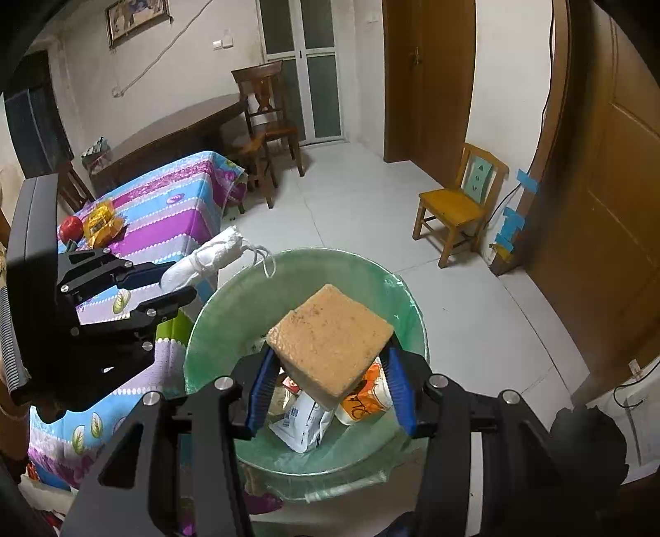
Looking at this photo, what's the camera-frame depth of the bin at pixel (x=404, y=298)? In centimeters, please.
Estimated at 23.8 cm.
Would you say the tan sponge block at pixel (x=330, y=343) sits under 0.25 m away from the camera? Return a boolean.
True
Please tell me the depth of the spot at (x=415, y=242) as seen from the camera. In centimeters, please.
I'd say 120.7 cm.
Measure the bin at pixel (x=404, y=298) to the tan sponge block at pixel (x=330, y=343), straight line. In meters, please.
Just about 0.154 m.
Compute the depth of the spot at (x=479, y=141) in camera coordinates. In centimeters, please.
The depth is 86.7 cm.
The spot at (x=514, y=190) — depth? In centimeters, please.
Around 78.3 cm.
